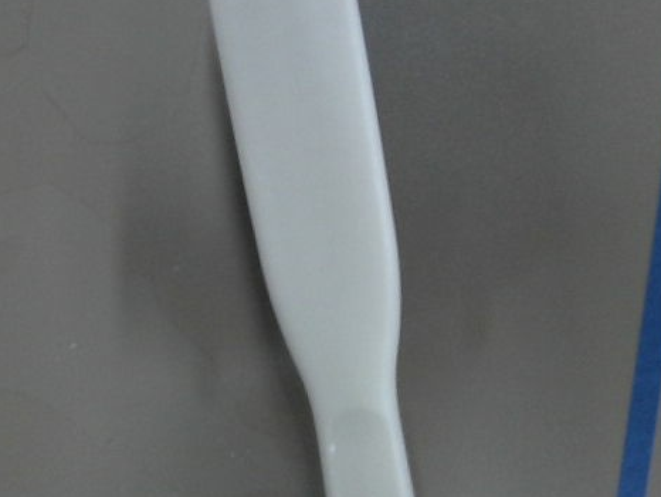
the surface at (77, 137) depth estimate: 0.231 m
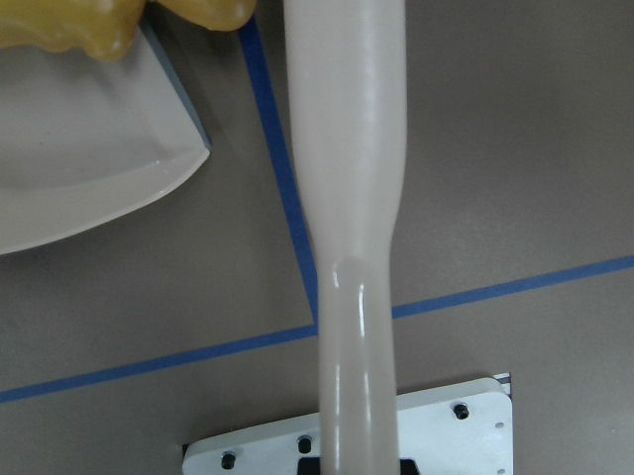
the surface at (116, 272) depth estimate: 0.282 m
